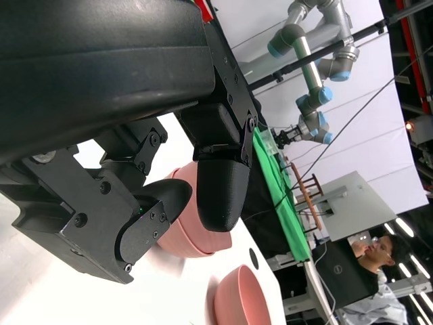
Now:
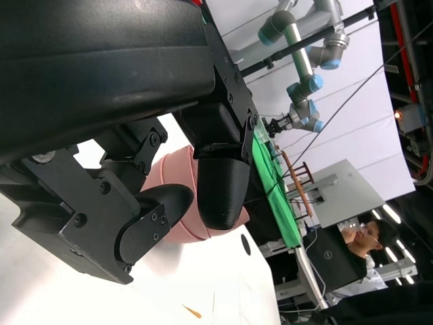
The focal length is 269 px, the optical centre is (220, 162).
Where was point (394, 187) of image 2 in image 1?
[406, 199]
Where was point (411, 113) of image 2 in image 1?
[423, 124]
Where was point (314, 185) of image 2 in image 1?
[323, 198]
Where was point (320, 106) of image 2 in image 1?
[329, 118]
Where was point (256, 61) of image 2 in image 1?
[265, 74]
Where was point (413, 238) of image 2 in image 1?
[427, 253]
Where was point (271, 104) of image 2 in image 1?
[280, 116]
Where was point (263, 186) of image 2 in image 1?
[272, 198]
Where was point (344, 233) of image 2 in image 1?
[354, 246]
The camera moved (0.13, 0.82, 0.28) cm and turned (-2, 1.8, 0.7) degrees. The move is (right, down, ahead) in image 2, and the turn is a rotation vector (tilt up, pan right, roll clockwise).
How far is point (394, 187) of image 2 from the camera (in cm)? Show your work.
Same point in image 1: (406, 199)
Lens distortion: small
With the camera's turn undone = (406, 199) rotated by (2, -1.8, -0.7) degrees = (393, 187)
Shift in x = 393 - 394 = -1 px, too small to triangulate
Depth by eye ~ 287.1 cm
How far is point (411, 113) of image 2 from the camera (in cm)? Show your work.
Same point in image 1: (423, 124)
Lens distortion: small
With the camera's turn undone = (423, 124) rotated by (2, -1.8, -0.7) degrees = (411, 113)
Shift in x = 411 - 411 = 0 px, too small to triangulate
Depth by eye ~ 411.8 cm
